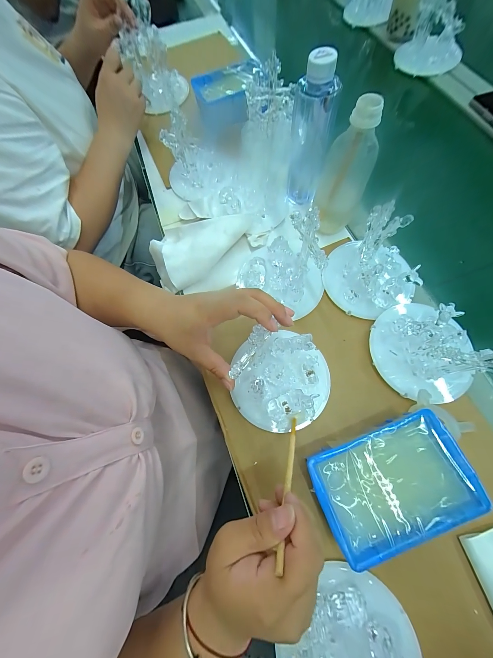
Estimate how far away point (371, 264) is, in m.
0.312
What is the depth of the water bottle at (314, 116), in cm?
33.9
